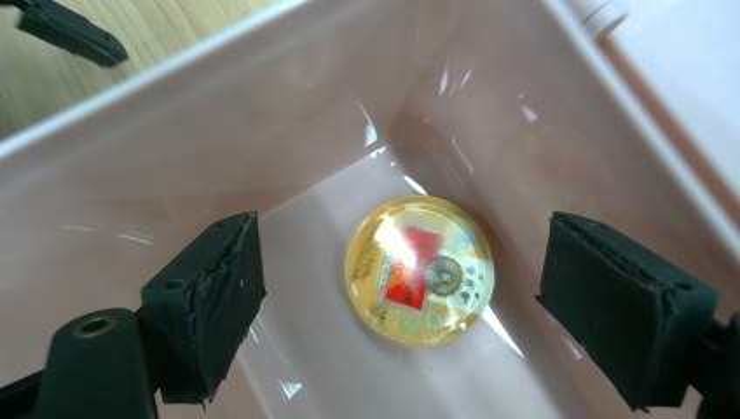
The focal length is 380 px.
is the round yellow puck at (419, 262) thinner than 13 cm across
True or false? True.
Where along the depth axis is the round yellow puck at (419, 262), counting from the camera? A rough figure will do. 19 cm.
